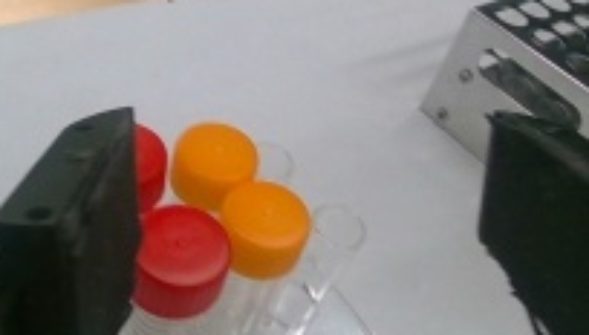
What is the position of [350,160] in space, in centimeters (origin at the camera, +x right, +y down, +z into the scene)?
(3.0, -0.4, 34.6)

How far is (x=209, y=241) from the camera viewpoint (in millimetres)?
124

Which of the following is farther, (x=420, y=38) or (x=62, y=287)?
(x=420, y=38)

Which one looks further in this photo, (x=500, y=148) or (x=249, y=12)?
(x=249, y=12)

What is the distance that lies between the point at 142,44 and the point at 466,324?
0.772ft

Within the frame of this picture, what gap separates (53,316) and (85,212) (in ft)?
0.042

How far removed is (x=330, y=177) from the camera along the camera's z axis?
33.2cm

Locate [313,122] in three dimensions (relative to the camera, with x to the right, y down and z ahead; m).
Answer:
(0.010, -0.026, 0.360)

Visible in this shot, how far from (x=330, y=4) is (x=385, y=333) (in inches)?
10.56

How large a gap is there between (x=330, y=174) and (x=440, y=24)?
206 millimetres

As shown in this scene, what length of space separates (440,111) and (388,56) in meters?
0.066

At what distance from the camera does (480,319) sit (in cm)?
29.2

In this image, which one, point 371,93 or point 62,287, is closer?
point 62,287

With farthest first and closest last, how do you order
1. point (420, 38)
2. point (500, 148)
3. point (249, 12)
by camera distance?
1. point (420, 38)
2. point (249, 12)
3. point (500, 148)

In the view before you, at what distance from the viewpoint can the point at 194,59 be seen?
0.374 metres

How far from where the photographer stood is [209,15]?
40.9 cm

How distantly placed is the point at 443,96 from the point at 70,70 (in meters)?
0.215

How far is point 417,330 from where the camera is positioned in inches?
10.95

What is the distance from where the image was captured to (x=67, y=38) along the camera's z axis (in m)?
0.356

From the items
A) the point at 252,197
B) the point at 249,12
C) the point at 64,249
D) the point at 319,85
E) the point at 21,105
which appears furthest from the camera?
the point at 249,12

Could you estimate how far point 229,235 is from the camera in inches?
5.34

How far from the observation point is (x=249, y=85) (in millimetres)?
369

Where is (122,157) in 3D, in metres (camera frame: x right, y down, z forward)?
(-0.026, -0.002, 0.092)
